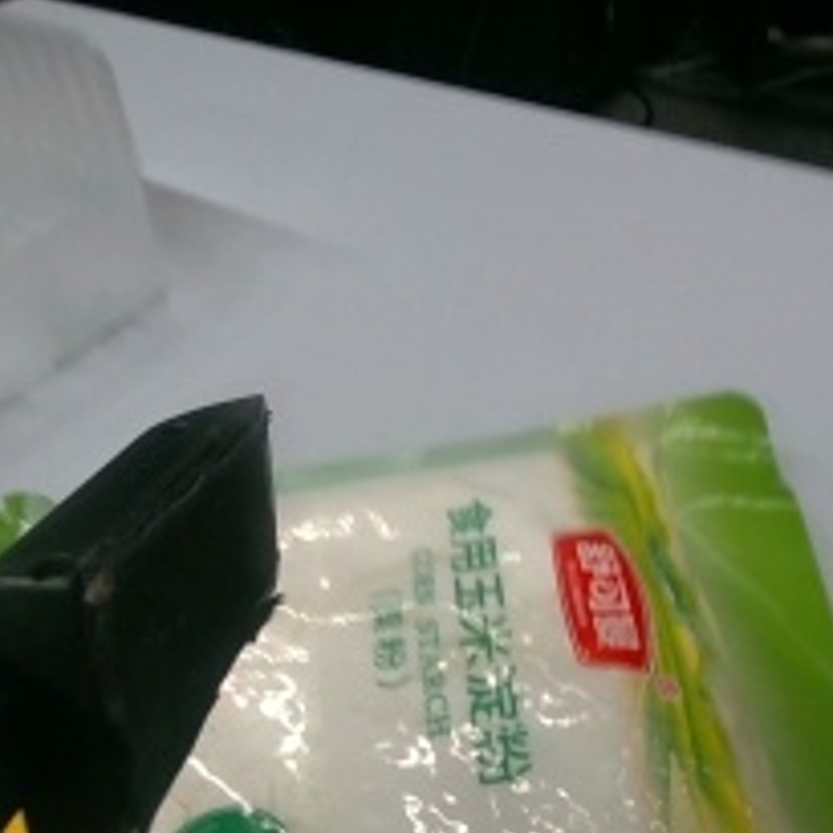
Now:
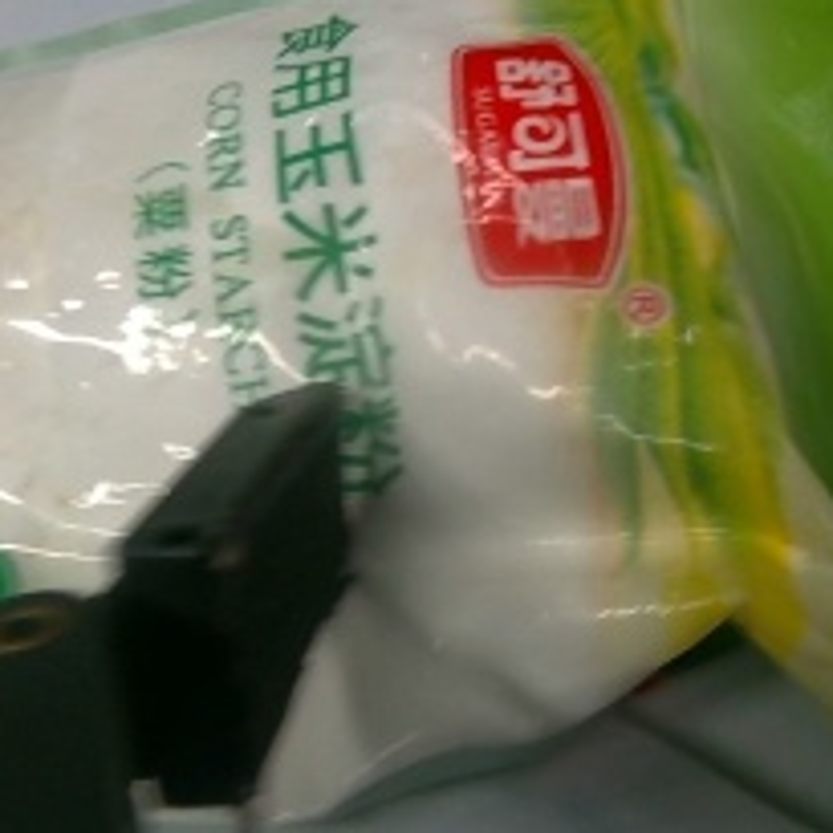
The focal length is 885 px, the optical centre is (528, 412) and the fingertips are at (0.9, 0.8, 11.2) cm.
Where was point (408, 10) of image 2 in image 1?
[519, 501]
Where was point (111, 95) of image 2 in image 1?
[347, 545]
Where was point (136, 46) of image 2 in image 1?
[347, 503]
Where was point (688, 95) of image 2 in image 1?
[676, 555]
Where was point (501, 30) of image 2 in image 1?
[573, 520]
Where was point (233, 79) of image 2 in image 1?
[425, 545]
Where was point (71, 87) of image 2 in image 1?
[317, 535]
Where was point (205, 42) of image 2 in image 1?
[394, 509]
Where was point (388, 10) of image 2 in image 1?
[507, 500]
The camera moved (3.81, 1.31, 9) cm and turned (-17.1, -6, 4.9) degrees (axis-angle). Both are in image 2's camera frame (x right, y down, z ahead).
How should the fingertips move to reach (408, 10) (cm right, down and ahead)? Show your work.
Match in image 1: (519, 501)
Lens distortion: small
Corrected for the turn = (519, 501) rotated by (17.1, 6, -4.9) degrees = (609, 230)
Shift in y = 230 - 10 = 220 px
Pixels from centre = 230 - 412 = -182 px
Depth = (focal length * move down - pixels from centre * move ahead) / shift = (885 * 1.31 - (-182) * 9) / 220 = (1159.35 - (-1638)) / 220 = 2797.35 / 220 = 12.7 cm
Right of the camera = (x - centre x) * depth / focal length = (408 - 528) * 12.7 / 885 = -1.7 cm
Down from the camera = (y - centre y) * depth / focal length = (10 - 412) * 12.7 / 885 = -5.8 cm
From the fingertips = (right, down, depth) - fingertips = (-1.7, -5.8, 12.7) - (0.9, 0.8, 11.2) = (-2.6, -6.6, 1.5) cm
If I closed now, would that point be between the fingertips? no
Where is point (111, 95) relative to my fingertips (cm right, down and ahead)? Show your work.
Match in image 1: (347, 545)
Lens distortion: small
Corrected for the turn = (347, 545) rotated by (17.1, 6, -4.9) degrees = (443, 290)
Shift in x = 443 - 111 = 332 px
Pixels from centre = 443 - 528 = -85 px
Depth = (focal length * move right - pixels from centre * move ahead) / shift = (885 * 3.81 - (-85) * 9) / 332 = (3371.85 - (-765)) / 332 = 4136.85 / 332 = 12.5 cm
Right of the camera = (x - centre x) * depth / focal length = (111 - 528) * 12.5 / 885 = -5.9 cm
Down from the camera = (y - centre y) * depth / focal length = (95 - 412) * 12.5 / 885 = -4.5 cm
From the fingertips = (right, down, depth) - fingertips = (-5.9, -4.5, 12.5) - (0.9, 0.8, 11.2) = (-6.8, -5.3, 1.3) cm
If I closed now, would that point be between the fingertips? no
